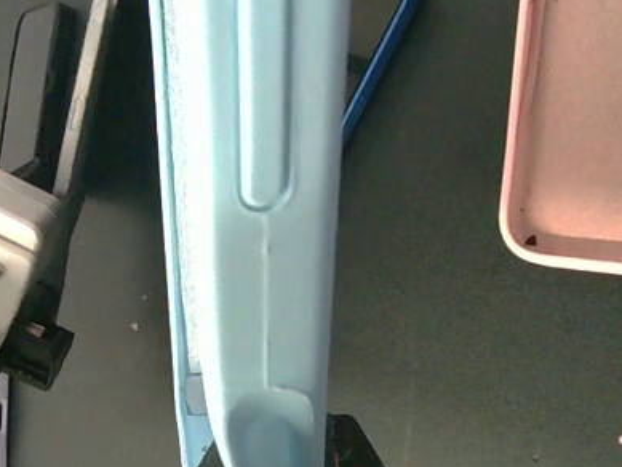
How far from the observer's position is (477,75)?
0.214 m

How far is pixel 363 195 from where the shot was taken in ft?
0.793

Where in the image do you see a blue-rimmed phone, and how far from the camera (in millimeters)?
(381, 16), 236 millimeters

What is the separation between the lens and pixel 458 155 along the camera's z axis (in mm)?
216

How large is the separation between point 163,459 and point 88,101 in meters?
0.202

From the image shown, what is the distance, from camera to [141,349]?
33.0 centimetres

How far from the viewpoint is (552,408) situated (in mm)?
188

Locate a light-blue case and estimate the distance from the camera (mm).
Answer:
[247,88], 50 mm

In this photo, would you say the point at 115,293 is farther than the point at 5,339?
Yes

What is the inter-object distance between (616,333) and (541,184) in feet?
0.155

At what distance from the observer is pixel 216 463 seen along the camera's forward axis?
7.5 centimetres

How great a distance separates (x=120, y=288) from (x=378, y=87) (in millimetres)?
192

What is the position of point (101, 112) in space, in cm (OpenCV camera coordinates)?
(-13.1, -7.6, 38.4)

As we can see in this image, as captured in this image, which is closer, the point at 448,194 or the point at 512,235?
the point at 512,235

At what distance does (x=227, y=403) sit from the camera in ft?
0.205

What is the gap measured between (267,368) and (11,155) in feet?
1.459

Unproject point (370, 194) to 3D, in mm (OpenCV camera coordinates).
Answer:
(22, -15, 239)

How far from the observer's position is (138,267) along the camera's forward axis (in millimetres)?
340
